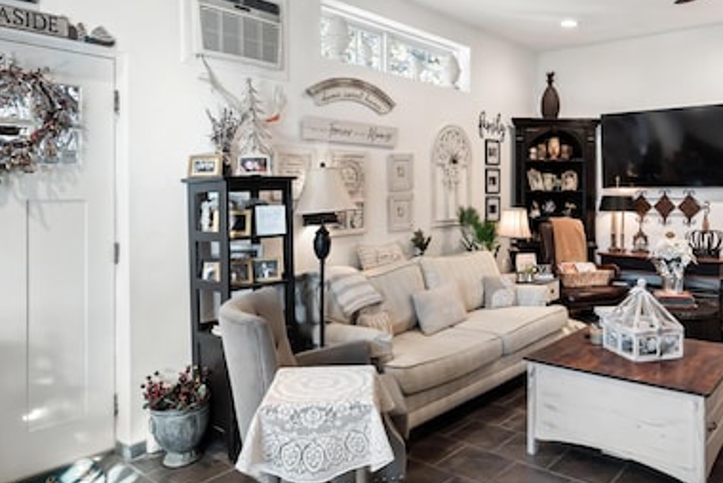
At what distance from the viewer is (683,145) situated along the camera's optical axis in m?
5.36

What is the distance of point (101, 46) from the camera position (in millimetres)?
3153

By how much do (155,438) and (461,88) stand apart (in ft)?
13.0

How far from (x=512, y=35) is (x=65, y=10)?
4194 millimetres

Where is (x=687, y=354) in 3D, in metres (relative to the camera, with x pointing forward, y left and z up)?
(3.04, -1.80, -0.63)

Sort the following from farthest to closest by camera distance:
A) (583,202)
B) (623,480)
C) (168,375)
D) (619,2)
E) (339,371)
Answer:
(583,202)
(619,2)
(168,375)
(623,480)
(339,371)

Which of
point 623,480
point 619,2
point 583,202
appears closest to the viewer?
point 623,480

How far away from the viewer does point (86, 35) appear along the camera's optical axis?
3.09m

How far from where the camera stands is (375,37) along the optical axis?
4744mm

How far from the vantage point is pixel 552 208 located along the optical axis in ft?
20.3

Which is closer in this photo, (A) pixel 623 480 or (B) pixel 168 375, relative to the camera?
(A) pixel 623 480

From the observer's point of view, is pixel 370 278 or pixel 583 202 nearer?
pixel 370 278

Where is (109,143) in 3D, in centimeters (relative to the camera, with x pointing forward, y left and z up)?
(329, 132, 53)

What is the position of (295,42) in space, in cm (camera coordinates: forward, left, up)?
(402, 43, 137)

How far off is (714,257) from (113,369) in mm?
4881

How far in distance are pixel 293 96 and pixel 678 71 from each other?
13.1ft

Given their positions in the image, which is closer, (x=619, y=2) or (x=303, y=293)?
(x=303, y=293)

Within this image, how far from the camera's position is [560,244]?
222 inches

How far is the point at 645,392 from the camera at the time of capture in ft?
8.77

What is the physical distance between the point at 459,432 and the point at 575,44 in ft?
15.0

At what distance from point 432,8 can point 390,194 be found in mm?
1732

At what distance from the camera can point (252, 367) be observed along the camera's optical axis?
7.67ft

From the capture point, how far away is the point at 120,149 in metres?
3.30
